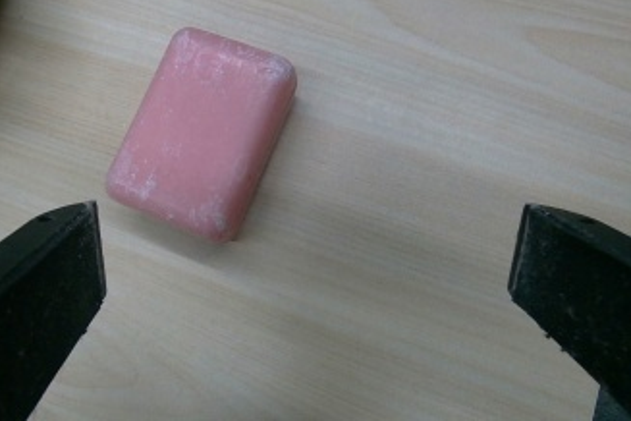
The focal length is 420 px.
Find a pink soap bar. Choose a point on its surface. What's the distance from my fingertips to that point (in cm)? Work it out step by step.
Where the fingertips would meet: pixel (302, 213), depth ~ 11.2 cm
Pink soap bar: pixel (190, 165), depth ~ 15.5 cm
Ahead = object depth - fingertip depth = 15.5 - 11.2 = 4.3 cm
Right of the fingertips ~ -3.8 cm
Down from the fingertips ~ -1.5 cm
Distance = sqrt(ahead**2 + right**2 + down**2) = sqrt(4.3**2 + (-3.8)**2 + (-1.5)**2) = 5.9 cm
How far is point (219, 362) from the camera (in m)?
0.169
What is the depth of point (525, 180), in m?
0.168
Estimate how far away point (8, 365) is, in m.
0.061
